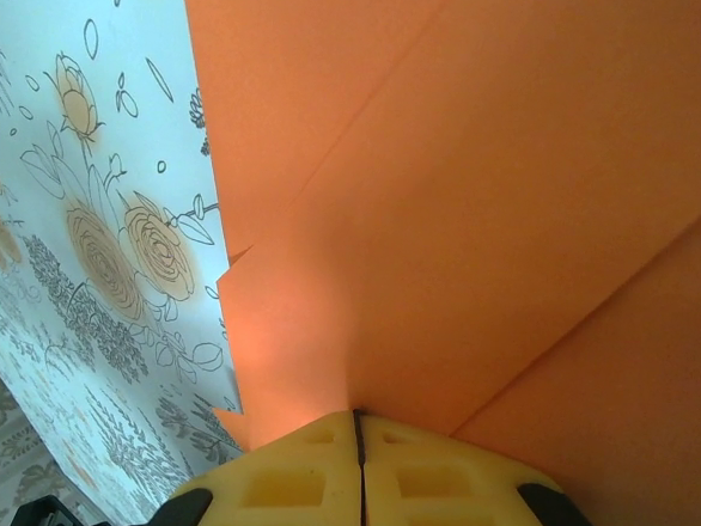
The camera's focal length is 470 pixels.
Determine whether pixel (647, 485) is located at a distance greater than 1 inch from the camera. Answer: Yes
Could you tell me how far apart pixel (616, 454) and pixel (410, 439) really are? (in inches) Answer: Around 1.2 inches, point to point.
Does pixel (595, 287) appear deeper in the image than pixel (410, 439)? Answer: No
